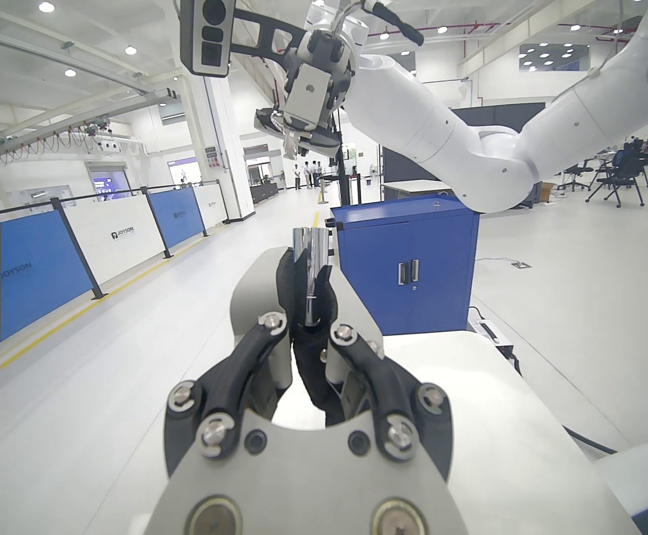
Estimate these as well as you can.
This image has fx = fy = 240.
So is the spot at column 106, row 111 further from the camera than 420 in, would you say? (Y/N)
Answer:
N
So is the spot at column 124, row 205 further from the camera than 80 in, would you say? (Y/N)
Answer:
Y
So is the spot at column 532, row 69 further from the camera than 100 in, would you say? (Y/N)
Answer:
Y
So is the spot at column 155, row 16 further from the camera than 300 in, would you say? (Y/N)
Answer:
N
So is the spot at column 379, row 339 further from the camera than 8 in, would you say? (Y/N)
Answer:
N
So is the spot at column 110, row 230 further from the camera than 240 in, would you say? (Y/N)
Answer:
N
